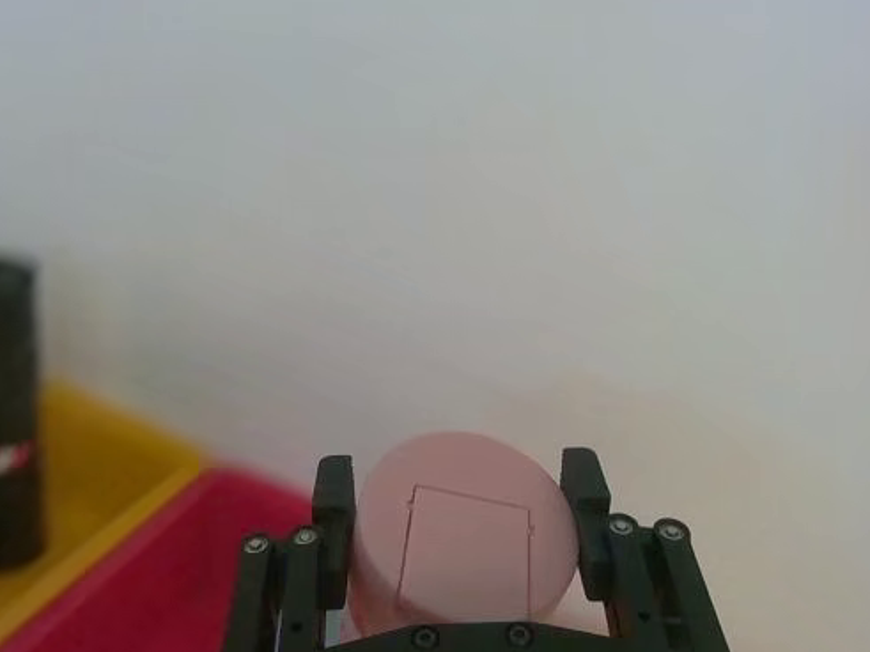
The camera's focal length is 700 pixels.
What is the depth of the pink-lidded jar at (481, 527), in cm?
14.3
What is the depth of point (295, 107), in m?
0.29
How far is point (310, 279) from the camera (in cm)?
31.6
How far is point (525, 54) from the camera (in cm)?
23.9
